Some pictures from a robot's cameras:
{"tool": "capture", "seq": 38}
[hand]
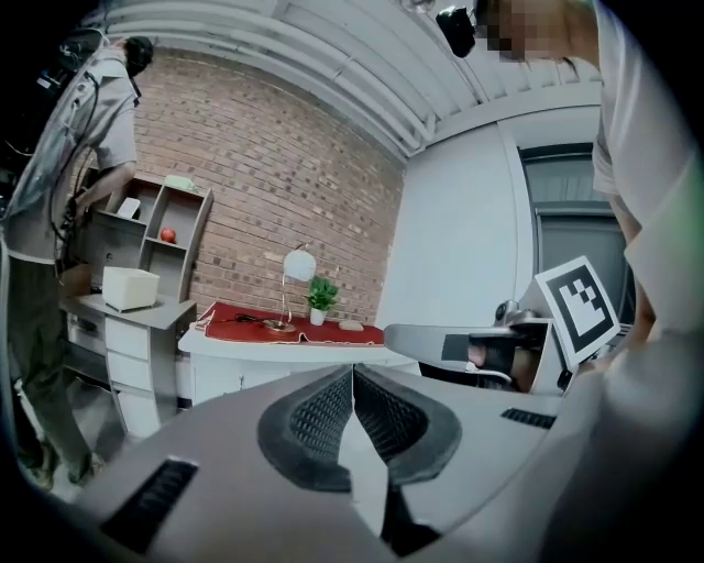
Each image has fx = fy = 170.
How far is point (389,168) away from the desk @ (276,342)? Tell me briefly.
The distance separating point (389,168) and the desk @ (276,342) is roughly 182.7cm.
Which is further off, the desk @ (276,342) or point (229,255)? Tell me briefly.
When the desk @ (276,342) and point (229,255) are compared by camera distance, the farther is point (229,255).
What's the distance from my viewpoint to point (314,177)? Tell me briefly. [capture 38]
Point (314,177) is at a depth of 109.0cm.
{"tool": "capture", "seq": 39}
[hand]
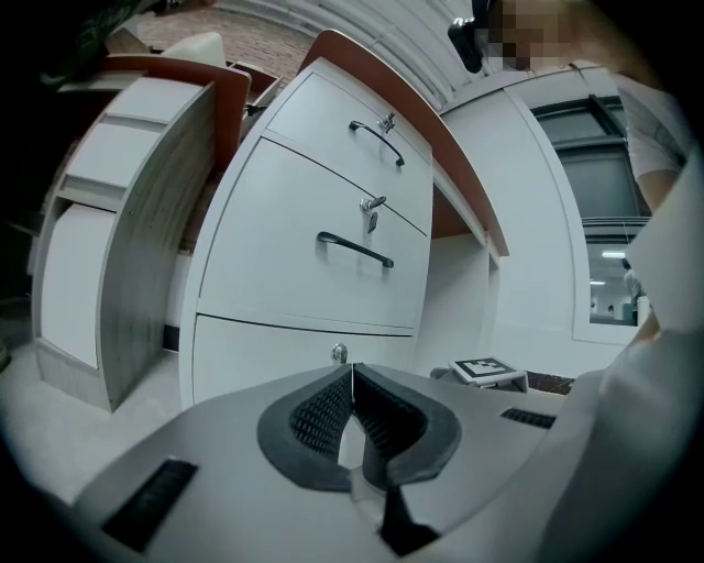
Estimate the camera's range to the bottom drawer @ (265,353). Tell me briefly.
The estimated depth of the bottom drawer @ (265,353) from the camera is 14.4cm.
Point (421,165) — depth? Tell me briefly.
The estimated depth of point (421,165) from the camera is 29.8cm.
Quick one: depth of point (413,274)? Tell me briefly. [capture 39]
The camera is separated from point (413,274) by 26.7cm.
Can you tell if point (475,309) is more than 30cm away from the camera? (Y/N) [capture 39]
Y.
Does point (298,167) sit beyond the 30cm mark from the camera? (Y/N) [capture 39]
N.
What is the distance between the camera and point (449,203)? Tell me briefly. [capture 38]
From the lens, point (449,203) is about 119.1cm away.
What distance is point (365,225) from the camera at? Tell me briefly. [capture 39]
The distance between the lens and point (365,225) is 21.1cm.
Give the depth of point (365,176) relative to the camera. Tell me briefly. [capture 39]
Relative to the camera, point (365,176) sits at a depth of 21.1cm.
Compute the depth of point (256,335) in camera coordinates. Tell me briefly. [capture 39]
Looking through the camera, point (256,335) is about 14.0cm away.
